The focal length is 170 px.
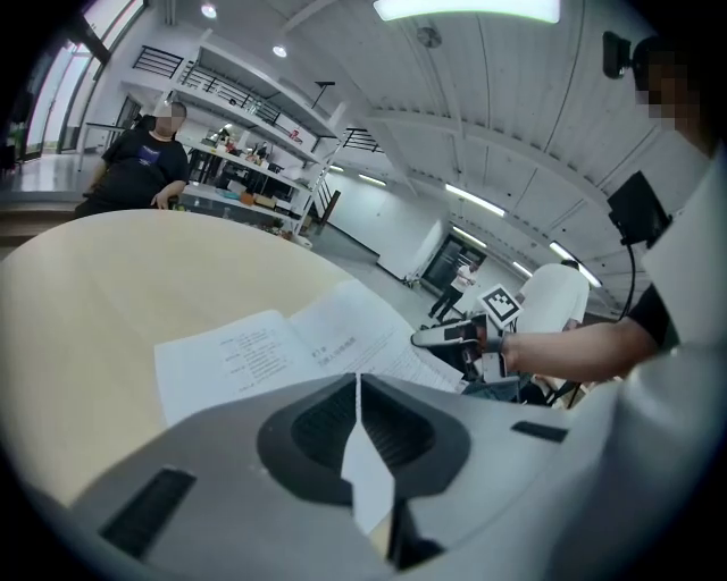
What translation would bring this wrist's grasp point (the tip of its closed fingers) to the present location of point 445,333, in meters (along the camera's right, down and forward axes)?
(0.129, 0.015, 0.144)

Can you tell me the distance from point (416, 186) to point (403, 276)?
2746 mm

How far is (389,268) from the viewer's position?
5.372 metres

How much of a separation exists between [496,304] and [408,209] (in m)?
5.421

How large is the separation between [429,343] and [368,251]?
5536 millimetres

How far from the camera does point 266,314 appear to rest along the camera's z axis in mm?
260

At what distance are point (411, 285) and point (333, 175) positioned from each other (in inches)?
202.49

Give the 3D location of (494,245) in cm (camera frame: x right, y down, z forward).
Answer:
(406.4, -136.8, 432.6)

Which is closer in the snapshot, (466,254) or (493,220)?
(493,220)

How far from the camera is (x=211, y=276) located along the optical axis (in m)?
0.262

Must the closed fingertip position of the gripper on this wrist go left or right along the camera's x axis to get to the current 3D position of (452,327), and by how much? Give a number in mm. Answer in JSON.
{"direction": "right", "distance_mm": 141}

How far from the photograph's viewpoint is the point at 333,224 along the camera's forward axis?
6147mm

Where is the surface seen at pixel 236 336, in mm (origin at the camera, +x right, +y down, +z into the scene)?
(-168, 62, 200)

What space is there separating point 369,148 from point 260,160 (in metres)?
4.507

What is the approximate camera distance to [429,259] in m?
5.688

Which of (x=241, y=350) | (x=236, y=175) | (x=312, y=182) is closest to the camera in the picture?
(x=241, y=350)

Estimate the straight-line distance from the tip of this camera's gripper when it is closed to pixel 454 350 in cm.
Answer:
21.3

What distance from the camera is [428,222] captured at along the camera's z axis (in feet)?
15.248

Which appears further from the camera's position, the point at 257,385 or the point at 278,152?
the point at 278,152

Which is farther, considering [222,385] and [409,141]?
[409,141]

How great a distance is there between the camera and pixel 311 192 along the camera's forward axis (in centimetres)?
204.3

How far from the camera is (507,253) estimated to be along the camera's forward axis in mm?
4168

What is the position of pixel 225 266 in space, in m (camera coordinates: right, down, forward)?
(-0.288, -0.053, 0.310)

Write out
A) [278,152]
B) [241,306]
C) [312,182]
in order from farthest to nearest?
[278,152] > [312,182] > [241,306]

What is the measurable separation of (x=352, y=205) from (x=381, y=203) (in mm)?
1077

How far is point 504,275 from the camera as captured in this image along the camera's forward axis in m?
4.798

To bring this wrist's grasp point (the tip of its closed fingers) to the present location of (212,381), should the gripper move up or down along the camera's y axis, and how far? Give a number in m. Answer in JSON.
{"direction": "down", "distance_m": 0.044}
